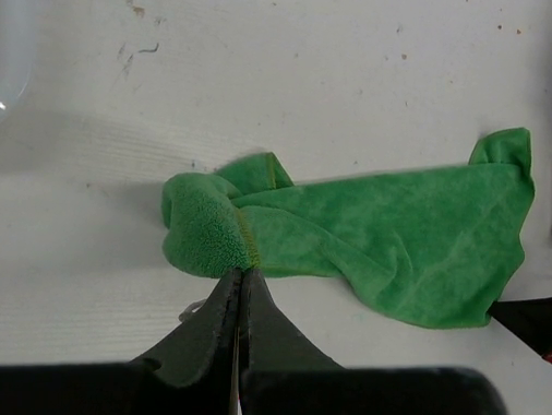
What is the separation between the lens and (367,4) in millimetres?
404

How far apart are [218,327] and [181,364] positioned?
0.84 inches

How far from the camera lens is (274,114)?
14.23 inches

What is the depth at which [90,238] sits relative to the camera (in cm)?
29.6

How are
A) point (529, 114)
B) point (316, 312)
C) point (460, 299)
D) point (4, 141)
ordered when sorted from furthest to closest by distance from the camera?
1. point (529, 114)
2. point (460, 299)
3. point (316, 312)
4. point (4, 141)

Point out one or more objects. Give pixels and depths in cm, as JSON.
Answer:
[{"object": "towel", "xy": [394, 237], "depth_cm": 40.6}]

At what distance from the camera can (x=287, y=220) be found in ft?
1.11

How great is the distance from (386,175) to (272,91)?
0.466 feet

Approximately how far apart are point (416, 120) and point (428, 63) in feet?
0.21

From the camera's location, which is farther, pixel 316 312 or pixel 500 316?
pixel 500 316

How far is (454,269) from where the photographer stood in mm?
458

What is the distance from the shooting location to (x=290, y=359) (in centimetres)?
7.5

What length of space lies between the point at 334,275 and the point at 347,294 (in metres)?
0.04

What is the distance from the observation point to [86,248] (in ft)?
0.97

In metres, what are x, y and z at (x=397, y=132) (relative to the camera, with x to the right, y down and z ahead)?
(0.122, -0.075, 0.428)

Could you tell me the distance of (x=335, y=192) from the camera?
0.38 metres

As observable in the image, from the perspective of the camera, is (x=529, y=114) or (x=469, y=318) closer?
(x=469, y=318)

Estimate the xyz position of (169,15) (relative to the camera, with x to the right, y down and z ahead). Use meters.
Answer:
(-0.080, -0.145, 0.316)
